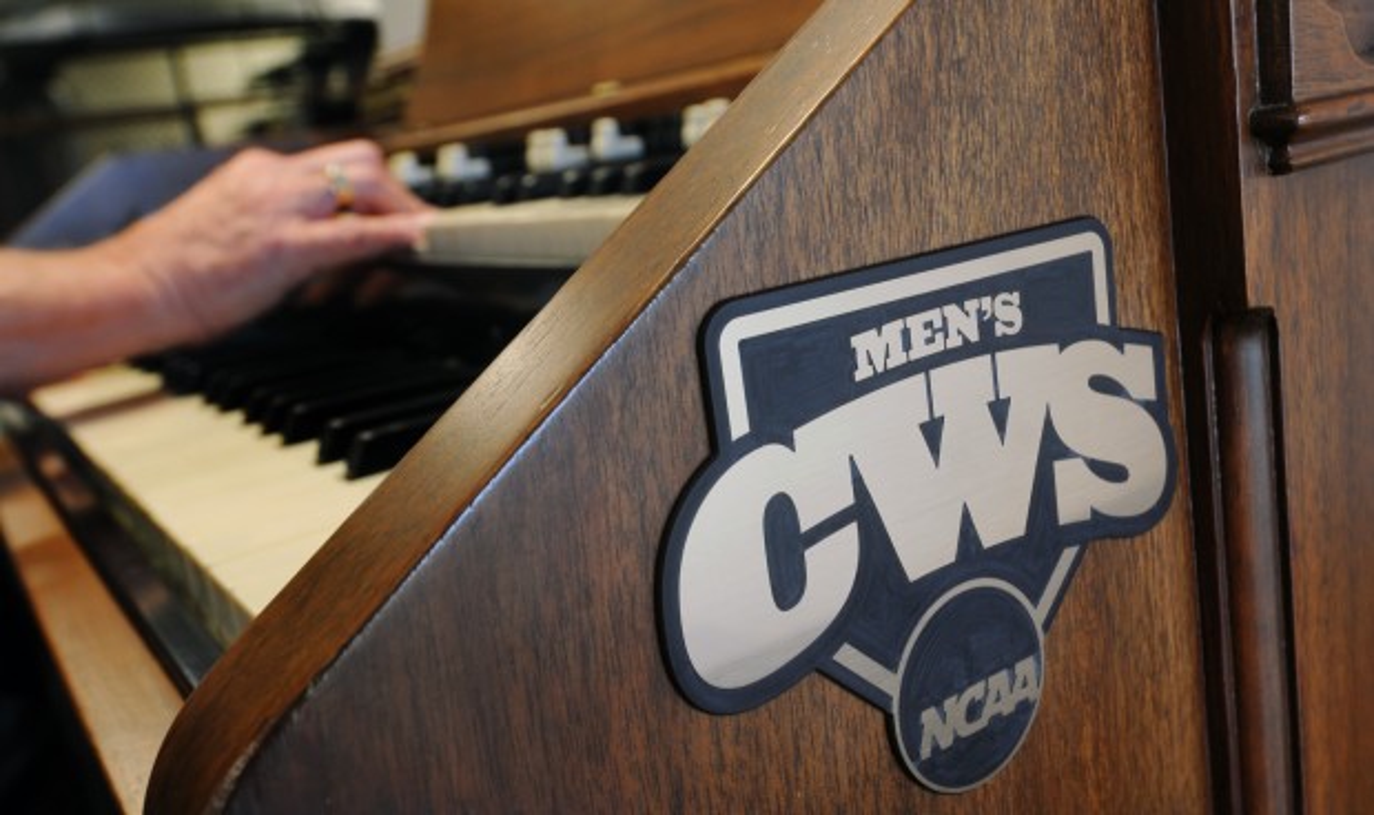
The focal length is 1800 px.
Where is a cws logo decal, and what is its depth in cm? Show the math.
Position in the image: (914, 486)
Opposite edges: (736, 712), (1104, 233)
Size in the image = √((1104 − 736)² + (712 − 233)²) = 604 px
Actual size ≈ 21.0 cm
Depth = focal length × actual size ÷ size in the image = 1800 × 21.0 ÷ 604 = 62.6 cm
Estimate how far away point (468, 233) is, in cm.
90.8
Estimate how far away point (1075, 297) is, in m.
0.652
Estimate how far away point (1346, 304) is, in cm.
69.6
